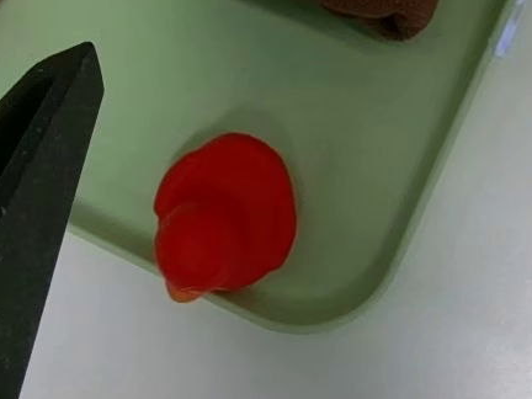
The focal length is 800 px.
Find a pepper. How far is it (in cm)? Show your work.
Location: (225, 214)
Edges: (209, 141), (237, 290)
Size in the image = √((237 - 209)² + (290 - 141)²) = 152 px
True size ≈ 4.7 cm
Distance from the camera = focal length · true size / size in the image = 800 · 4.7 / 152 = 24.7 cm
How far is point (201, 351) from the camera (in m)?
0.273
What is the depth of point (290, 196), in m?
0.255
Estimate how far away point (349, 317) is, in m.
0.259
